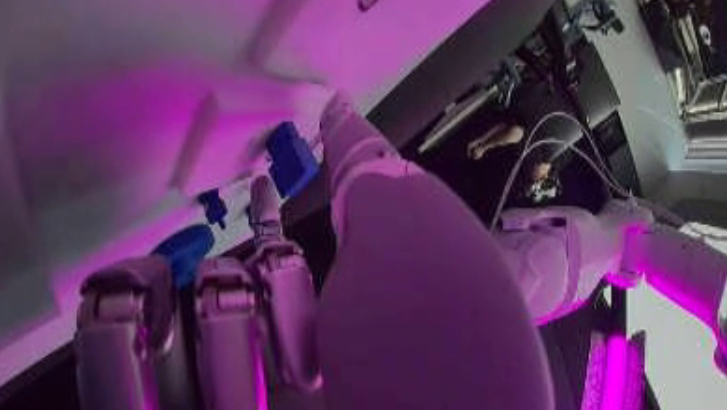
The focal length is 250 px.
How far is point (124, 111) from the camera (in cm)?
5.8
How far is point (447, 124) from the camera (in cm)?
145.8
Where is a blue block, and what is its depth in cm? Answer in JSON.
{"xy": [292, 167], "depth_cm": 12.0}
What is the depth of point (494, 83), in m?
1.16
